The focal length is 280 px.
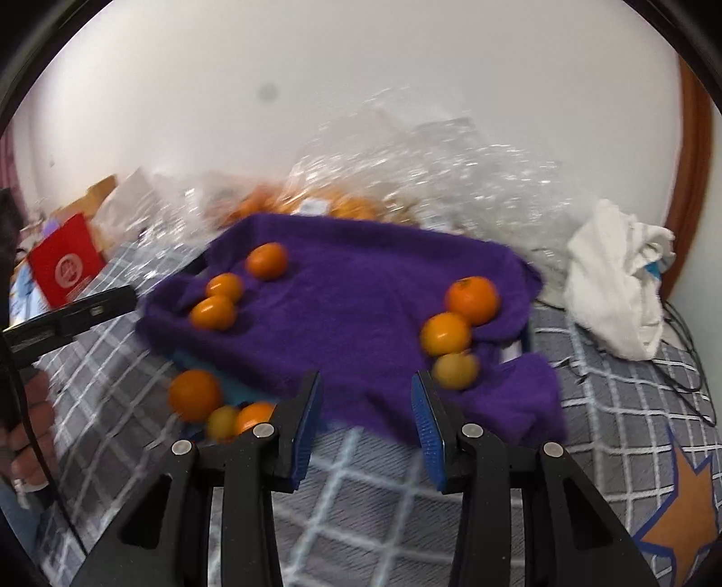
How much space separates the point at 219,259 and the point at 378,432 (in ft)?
0.83

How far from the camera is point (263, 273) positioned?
269mm

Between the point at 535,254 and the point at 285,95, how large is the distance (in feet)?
1.59

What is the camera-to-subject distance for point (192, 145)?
0.47 m

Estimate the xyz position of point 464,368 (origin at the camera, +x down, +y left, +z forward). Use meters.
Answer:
(0.040, -0.063, 0.170)

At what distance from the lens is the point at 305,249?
326 millimetres

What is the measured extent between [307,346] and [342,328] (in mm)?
33

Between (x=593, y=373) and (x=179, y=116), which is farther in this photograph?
(x=179, y=116)

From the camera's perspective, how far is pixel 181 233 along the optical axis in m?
0.35

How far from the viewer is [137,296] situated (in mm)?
147

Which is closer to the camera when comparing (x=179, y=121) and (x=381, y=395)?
(x=381, y=395)

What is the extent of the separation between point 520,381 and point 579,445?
0.239 ft

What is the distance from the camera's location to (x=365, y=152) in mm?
379

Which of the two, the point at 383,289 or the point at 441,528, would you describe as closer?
the point at 441,528

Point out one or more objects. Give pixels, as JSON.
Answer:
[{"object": "white cloth", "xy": [622, 280]}, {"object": "red box", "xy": [65, 267]}]

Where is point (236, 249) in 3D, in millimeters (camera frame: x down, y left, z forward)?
(-71, 160, 312)

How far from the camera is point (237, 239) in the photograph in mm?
316

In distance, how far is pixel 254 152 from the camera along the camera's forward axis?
1.497 ft
